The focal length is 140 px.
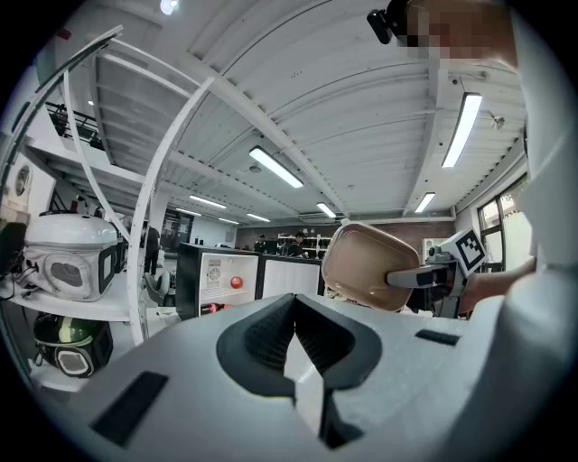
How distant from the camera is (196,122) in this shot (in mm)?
1453

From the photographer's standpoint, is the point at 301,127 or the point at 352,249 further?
the point at 301,127

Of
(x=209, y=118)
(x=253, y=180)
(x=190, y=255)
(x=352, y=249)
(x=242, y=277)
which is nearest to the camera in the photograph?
(x=352, y=249)

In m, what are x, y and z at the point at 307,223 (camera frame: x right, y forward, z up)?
(0.672, 5.288, 0.218)

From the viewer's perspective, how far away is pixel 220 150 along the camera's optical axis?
2.128m

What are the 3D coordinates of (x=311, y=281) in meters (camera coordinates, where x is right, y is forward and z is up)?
(0.125, 0.785, -0.315)

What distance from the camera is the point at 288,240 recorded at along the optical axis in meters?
4.866

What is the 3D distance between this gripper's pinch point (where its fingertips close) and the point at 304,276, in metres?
0.733

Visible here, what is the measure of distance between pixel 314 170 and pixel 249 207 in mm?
3189

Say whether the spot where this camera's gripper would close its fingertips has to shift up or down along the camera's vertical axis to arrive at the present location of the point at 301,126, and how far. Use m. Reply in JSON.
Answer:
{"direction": "up", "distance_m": 1.437}

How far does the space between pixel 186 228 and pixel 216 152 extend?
381.8 cm

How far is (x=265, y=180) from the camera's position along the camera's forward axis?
10.468ft

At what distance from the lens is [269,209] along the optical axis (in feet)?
16.318

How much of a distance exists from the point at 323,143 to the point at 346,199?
224.8cm

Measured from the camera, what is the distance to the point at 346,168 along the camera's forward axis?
2351 mm

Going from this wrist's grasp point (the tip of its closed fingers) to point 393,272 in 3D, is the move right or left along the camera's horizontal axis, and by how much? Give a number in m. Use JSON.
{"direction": "right", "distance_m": 0.163}

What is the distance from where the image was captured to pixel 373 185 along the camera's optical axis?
2.740m

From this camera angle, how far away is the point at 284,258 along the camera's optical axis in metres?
0.833

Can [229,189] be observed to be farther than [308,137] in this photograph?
Yes

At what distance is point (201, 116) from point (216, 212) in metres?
3.552

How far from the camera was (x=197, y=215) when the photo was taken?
14.127ft

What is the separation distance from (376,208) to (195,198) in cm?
558.0

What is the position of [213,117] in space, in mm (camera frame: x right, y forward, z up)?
(-1058, 1422, 1538)

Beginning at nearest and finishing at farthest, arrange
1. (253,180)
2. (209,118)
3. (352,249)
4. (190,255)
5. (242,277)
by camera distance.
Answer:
(352,249) < (190,255) < (242,277) < (209,118) < (253,180)

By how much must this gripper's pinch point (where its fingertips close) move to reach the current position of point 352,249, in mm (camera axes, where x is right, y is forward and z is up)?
(101, 116, 17)

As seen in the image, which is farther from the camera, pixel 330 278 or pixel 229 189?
pixel 229 189

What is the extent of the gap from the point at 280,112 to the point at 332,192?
2.340 meters
